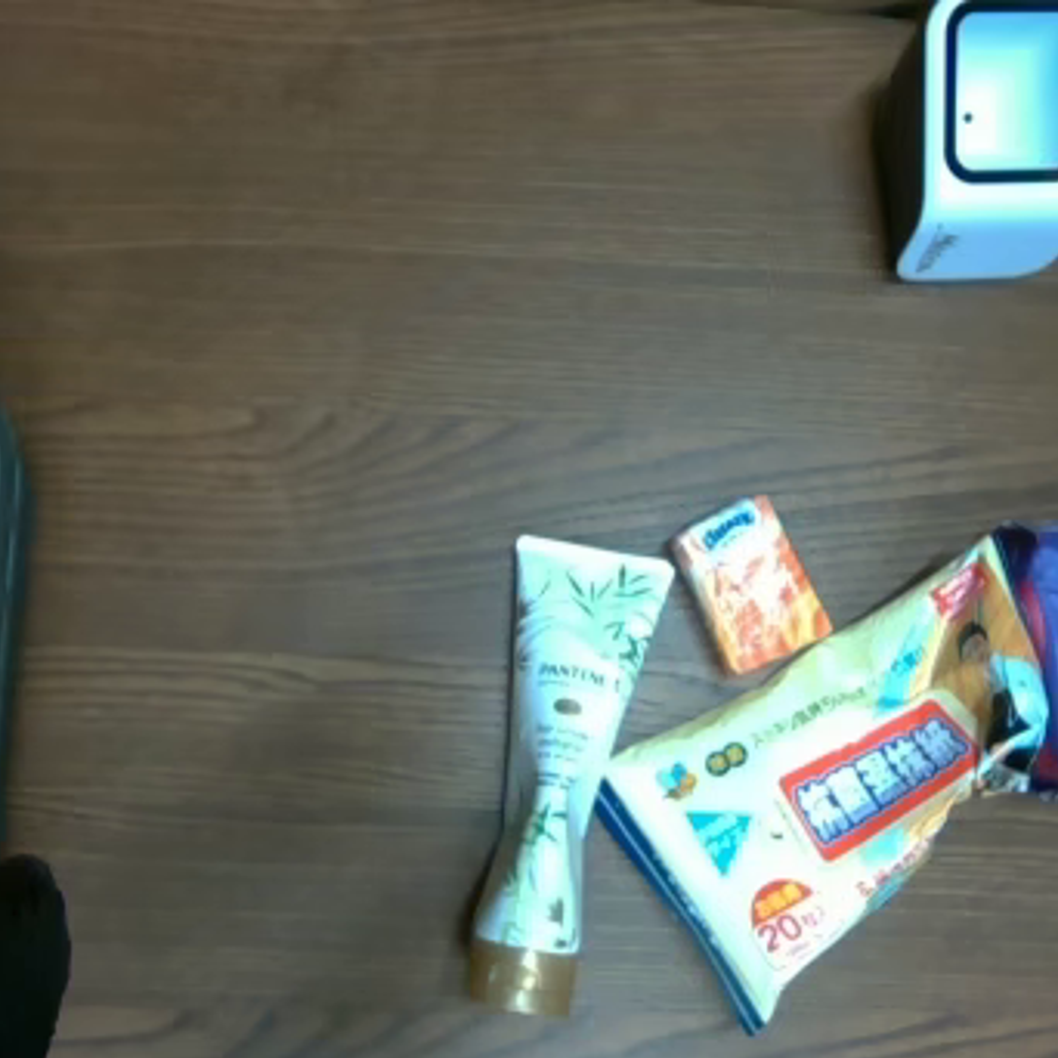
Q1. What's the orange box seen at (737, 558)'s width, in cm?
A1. Roughly 5 centimetres

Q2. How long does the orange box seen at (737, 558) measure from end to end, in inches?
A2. Roughly 3 inches

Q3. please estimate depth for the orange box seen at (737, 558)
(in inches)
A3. Roughly 19 inches

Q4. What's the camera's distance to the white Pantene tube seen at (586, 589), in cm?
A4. Roughly 48 centimetres

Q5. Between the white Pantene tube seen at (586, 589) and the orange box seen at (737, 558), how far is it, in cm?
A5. Roughly 7 centimetres

